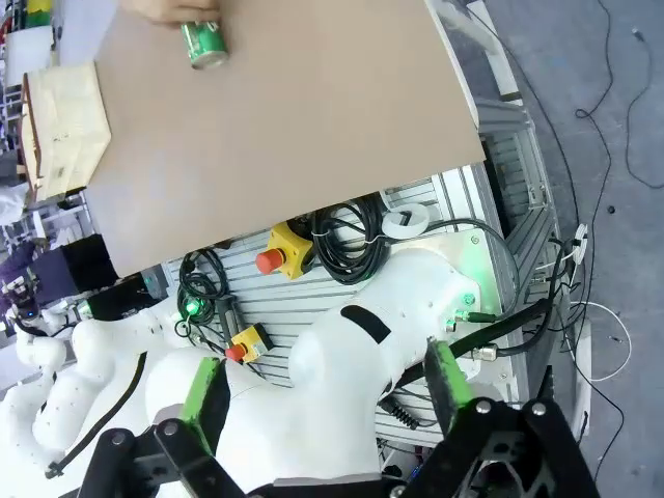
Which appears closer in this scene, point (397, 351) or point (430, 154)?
point (430, 154)

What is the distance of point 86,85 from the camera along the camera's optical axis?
63.7 cm

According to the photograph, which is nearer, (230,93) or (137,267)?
(230,93)

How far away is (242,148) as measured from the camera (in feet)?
1.532

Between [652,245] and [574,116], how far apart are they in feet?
1.595

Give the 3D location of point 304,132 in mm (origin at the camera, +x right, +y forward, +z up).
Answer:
(-30, 405, 140)

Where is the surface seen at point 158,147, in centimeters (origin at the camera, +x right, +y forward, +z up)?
(-29.2, 56.9, 18.4)

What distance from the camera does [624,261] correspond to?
0.958 m

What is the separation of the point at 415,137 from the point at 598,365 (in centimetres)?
132.0

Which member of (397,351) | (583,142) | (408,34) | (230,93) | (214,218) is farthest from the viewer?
(583,142)

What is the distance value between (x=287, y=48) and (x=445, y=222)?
0.961 feet

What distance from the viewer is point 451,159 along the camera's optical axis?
1.078 feet

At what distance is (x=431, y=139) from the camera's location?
1.089ft

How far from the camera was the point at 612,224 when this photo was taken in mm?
949

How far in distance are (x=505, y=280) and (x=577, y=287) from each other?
85.8 cm

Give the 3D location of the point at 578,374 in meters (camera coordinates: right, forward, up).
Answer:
(0.937, 1.150, -0.445)

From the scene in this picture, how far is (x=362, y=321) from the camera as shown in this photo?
378 mm

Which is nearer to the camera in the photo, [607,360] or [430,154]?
[430,154]

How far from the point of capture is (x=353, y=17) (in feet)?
1.040

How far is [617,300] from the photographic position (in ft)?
3.307

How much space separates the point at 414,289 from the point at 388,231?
111mm

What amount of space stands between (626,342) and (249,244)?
1.306 meters

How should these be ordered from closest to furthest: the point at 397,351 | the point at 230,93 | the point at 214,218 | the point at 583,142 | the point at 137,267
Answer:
the point at 397,351, the point at 230,93, the point at 214,218, the point at 137,267, the point at 583,142
